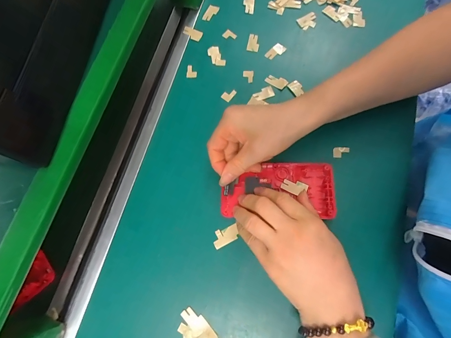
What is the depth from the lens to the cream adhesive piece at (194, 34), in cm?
37.7
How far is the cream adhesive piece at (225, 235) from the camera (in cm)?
29.5
